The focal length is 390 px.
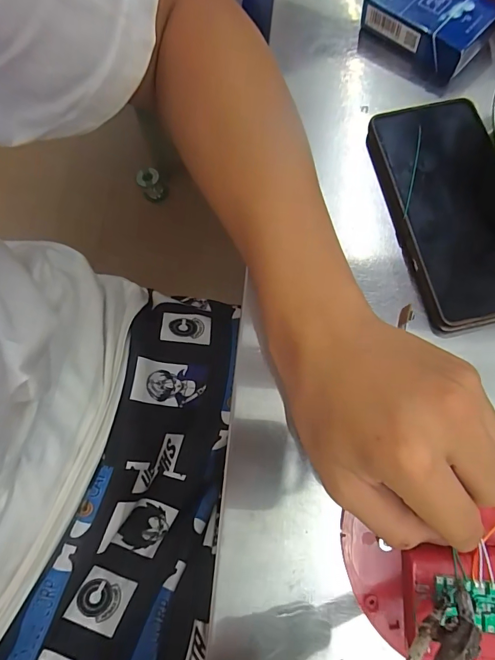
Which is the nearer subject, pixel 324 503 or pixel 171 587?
pixel 171 587

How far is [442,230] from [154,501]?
32.3 centimetres

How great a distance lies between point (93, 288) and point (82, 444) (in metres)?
0.147

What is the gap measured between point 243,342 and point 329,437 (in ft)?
0.390

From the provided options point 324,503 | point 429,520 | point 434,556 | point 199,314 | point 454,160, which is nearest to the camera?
point 429,520

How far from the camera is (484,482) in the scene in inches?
5.99

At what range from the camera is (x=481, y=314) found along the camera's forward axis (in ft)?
0.718

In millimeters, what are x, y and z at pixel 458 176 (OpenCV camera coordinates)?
(146, -104, 251)

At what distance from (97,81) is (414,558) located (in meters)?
0.313

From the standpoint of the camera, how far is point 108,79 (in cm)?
24.2

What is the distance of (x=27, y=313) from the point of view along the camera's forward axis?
309 mm

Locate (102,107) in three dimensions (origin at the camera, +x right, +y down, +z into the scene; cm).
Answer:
(-8.7, -13.9, 26.0)

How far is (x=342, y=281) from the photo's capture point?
21.4 cm

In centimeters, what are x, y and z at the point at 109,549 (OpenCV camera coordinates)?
(-11.1, 18.4, 34.6)

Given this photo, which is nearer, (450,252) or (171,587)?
(450,252)

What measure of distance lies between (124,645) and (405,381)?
1.022 feet

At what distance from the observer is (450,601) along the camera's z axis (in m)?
0.172

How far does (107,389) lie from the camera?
1.177ft

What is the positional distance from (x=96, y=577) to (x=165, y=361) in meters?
0.183

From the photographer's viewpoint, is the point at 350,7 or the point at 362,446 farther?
the point at 350,7

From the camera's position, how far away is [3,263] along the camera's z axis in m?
0.327

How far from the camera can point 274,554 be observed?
450 mm

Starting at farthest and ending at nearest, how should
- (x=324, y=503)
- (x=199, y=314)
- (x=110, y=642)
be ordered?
1. (x=324, y=503)
2. (x=199, y=314)
3. (x=110, y=642)
